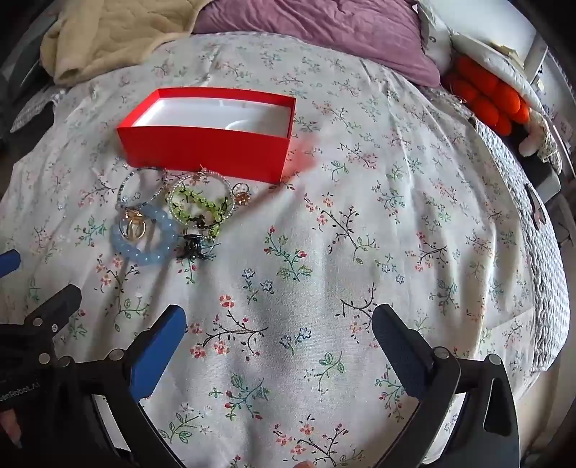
Question: At what distance from the camera does point (x=159, y=328) appear (centimeters)? Roughly is fine. Say it as you would aloud.
Answer: eight centimetres

Question: What depth does the camera see point (x=404, y=133) at (centimeters)? Roughly is fine. Say it as you would aloud.
Answer: thirty-three centimetres

Question: Is the separation between point (x=301, y=427) and the camera under 30 centimetres? True or false?
Answer: true

